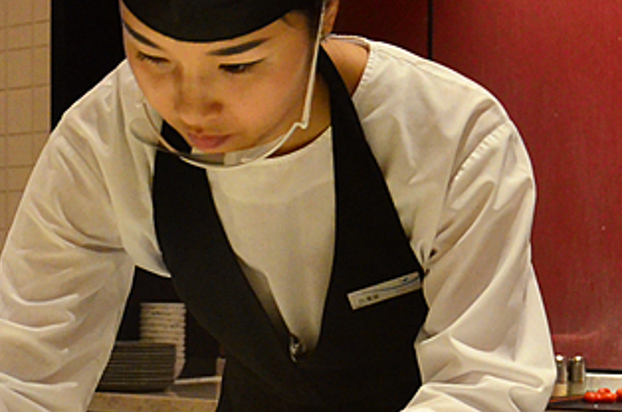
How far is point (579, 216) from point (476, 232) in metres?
2.03

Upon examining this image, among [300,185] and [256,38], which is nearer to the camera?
[256,38]

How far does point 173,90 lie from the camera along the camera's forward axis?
3.88 feet

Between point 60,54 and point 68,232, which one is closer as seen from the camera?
point 68,232

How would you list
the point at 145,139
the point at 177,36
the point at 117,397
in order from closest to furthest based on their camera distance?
the point at 177,36
the point at 145,139
the point at 117,397

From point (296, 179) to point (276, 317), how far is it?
19 centimetres

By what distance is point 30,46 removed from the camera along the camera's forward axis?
12.0 feet

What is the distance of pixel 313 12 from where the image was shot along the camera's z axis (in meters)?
1.25

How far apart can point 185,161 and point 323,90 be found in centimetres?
20

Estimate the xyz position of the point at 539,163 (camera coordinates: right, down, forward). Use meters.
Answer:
(0.60, -0.11, 3.33)

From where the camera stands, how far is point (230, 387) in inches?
68.9

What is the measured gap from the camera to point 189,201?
4.77ft

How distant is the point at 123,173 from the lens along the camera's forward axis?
1473mm

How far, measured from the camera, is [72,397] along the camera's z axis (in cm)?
147

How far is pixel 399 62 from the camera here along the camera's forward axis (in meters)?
1.45

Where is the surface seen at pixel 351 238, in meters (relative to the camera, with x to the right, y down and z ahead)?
(0.05, 0.04, 1.44)

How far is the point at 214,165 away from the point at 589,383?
7.08 feet

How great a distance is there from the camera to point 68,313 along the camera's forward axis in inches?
58.6

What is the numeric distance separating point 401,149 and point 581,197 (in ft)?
6.46

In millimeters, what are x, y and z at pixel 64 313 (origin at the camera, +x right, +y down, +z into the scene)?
(-302, 131, 1485)

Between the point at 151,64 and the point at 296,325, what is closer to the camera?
the point at 151,64

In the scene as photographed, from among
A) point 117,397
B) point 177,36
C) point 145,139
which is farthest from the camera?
point 117,397

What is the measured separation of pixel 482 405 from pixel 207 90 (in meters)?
0.41
